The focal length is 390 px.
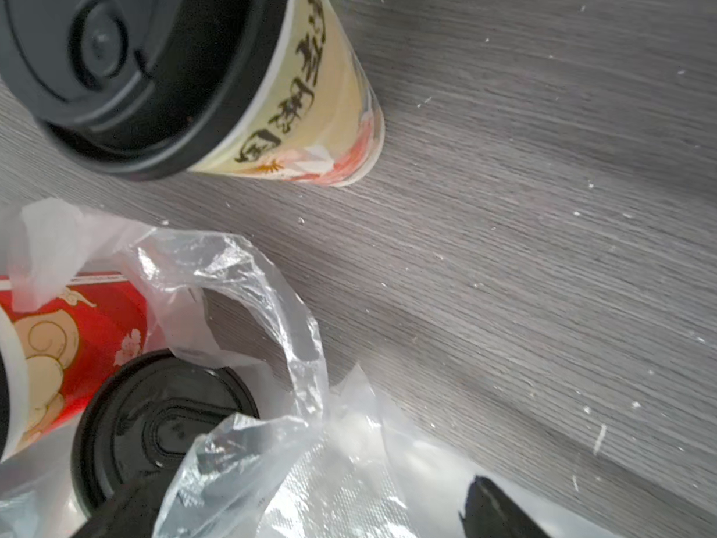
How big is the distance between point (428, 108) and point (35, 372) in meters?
0.23

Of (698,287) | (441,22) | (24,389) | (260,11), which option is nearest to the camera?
(260,11)

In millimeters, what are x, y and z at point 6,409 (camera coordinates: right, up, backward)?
(-132, -49, -131)

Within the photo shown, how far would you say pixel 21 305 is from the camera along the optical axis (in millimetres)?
148

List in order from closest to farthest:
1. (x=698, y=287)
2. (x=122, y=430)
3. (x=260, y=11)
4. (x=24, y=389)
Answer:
1. (x=260, y=11)
2. (x=24, y=389)
3. (x=122, y=430)
4. (x=698, y=287)

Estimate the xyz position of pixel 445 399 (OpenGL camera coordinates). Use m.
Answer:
(0.051, -0.075, -0.247)

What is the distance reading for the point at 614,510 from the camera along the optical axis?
224 millimetres

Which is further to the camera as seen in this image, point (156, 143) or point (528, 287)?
point (528, 287)

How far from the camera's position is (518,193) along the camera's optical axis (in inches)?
8.96

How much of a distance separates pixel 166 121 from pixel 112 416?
0.14 m

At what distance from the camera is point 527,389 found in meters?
0.23

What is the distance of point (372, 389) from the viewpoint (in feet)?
0.85

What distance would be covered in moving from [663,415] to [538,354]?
61mm

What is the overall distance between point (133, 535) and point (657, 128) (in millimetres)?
260

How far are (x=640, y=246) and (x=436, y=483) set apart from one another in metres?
0.17

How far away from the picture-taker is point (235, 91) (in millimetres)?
84

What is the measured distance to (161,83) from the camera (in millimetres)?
77

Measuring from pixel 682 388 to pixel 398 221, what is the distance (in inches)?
6.40

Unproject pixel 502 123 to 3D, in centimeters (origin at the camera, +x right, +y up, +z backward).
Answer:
(7.8, 7.5, -22.8)

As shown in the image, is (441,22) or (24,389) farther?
(441,22)

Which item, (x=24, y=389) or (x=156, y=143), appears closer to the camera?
(x=156, y=143)

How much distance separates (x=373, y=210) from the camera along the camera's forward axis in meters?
0.25

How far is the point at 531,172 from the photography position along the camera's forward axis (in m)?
0.23
